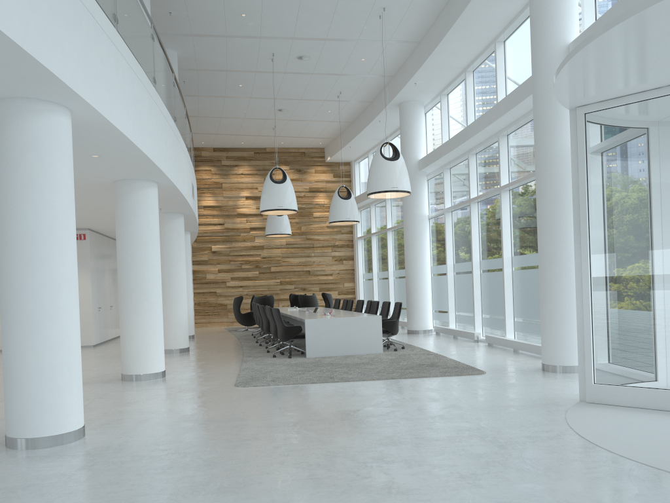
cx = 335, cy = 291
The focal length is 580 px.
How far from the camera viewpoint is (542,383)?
7.40m

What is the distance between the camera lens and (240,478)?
13.5ft

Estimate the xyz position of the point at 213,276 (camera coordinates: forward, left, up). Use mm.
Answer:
(21680, 4535, 561)

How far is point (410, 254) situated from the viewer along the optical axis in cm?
1537

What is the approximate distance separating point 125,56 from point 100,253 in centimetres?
1062

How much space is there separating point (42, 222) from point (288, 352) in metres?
7.23

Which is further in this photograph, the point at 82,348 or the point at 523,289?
the point at 82,348

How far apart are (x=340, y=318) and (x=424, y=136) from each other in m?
6.78

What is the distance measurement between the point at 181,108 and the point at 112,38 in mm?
5297

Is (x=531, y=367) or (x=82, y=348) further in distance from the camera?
(x=82, y=348)

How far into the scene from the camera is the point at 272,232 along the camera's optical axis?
18.8m

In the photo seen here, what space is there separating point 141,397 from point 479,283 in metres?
8.24

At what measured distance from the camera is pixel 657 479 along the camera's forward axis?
3785 millimetres

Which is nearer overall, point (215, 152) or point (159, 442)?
point (159, 442)

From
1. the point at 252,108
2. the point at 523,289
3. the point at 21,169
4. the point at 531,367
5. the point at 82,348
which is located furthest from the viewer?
the point at 252,108

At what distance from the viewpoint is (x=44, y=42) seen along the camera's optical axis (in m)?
4.44

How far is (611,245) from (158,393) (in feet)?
19.0

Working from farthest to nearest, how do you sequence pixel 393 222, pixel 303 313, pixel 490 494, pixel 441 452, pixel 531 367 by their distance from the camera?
pixel 393 222 → pixel 303 313 → pixel 531 367 → pixel 441 452 → pixel 490 494

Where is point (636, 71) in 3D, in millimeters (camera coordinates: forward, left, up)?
(5120, -2658, 1939)

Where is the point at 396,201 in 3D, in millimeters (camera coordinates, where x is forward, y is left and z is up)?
(18794, -2003, 2923)

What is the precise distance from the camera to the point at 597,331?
20.0 ft

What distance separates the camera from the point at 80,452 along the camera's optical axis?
16.2 ft

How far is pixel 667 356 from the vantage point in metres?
5.65
